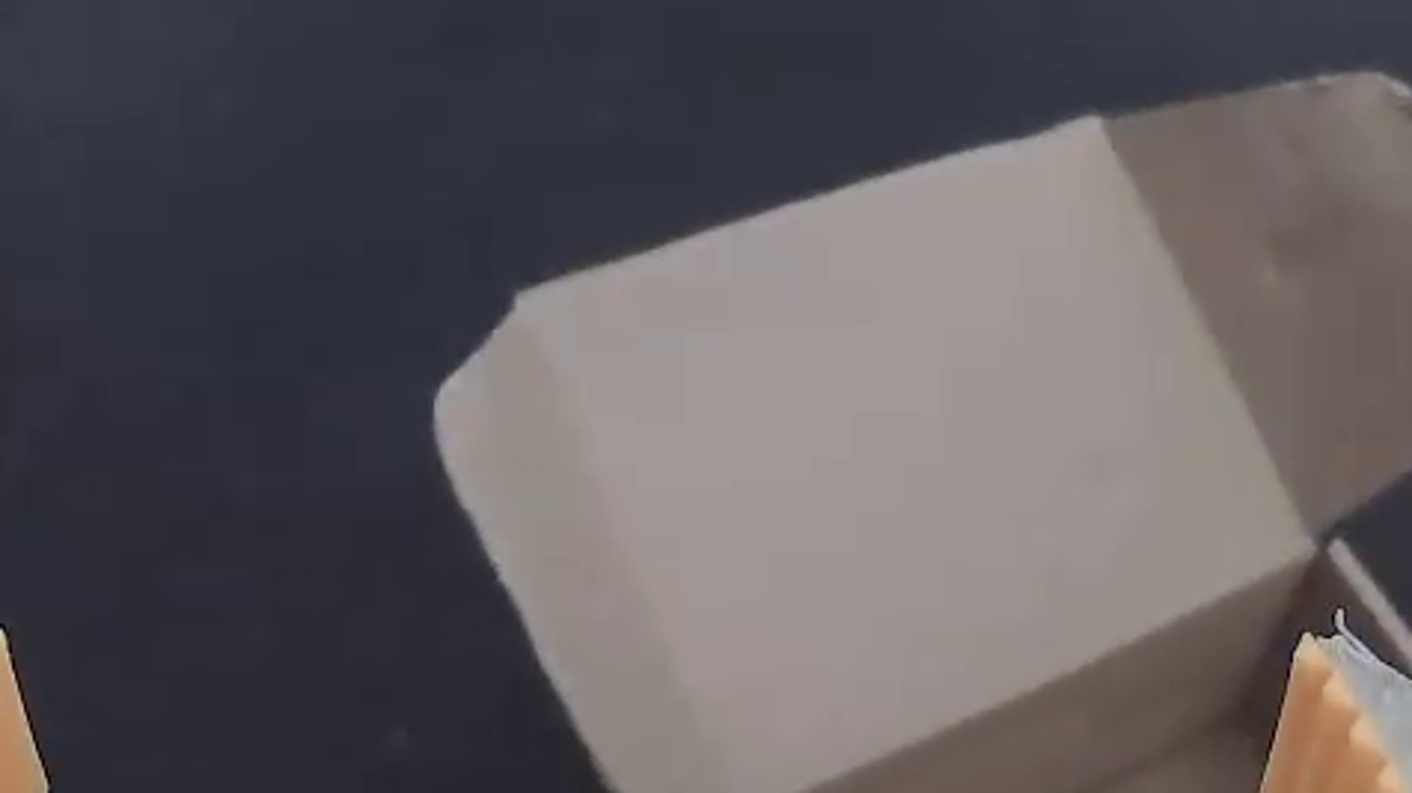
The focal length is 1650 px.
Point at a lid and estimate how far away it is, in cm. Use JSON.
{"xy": [821, 473], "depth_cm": 36.8}
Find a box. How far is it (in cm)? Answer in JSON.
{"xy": [902, 503], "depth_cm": 36.9}
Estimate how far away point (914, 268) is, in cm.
38.7
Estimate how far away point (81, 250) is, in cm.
59.3
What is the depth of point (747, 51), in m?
0.65
